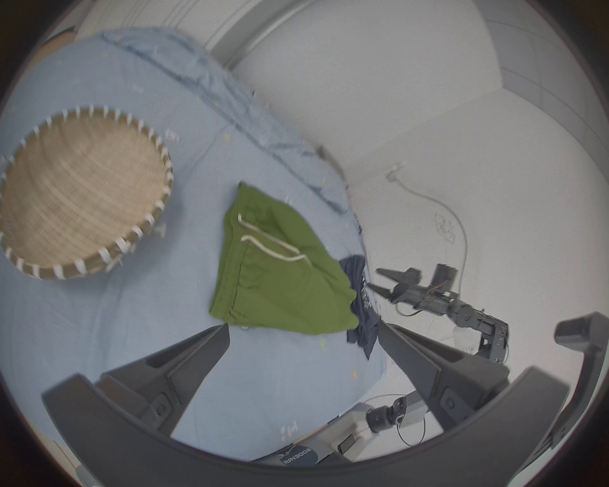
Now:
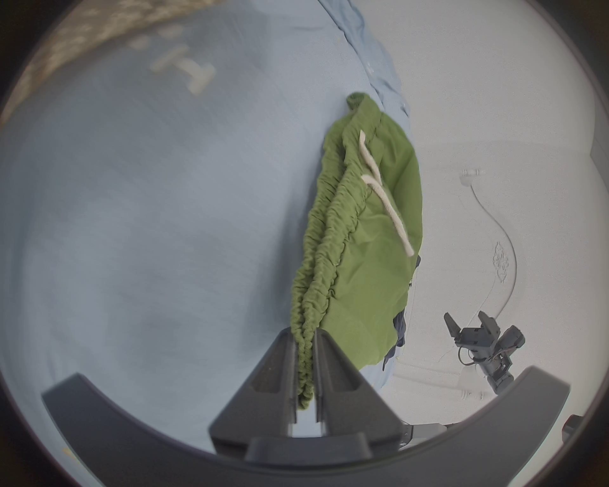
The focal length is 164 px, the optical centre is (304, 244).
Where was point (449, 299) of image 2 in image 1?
hidden
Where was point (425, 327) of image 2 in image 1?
[401, 312]
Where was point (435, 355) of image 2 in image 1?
[421, 332]
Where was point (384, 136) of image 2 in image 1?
[252, 208]
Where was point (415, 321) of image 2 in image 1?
[391, 311]
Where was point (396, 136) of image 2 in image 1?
[258, 204]
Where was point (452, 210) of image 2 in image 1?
[387, 207]
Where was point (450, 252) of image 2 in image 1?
[397, 242]
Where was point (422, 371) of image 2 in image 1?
hidden
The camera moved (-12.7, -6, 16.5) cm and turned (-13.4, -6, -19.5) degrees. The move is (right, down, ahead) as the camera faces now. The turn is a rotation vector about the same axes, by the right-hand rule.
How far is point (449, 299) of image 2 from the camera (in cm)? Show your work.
In image 1: hidden, so can't triangulate
Depth by eye: about 66.2 cm
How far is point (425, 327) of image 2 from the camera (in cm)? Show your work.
In image 1: (401, 312)
Lens distortion: too large to triangulate
Depth by eye: about 67.8 cm
